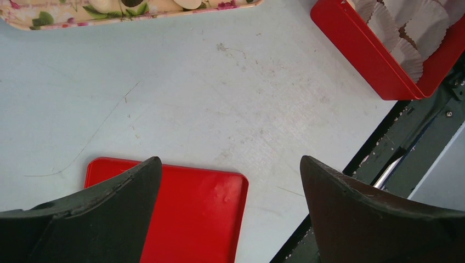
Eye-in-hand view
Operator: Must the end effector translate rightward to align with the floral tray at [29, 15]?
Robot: no
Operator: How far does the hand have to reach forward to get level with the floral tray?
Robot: approx. 17.6 cm
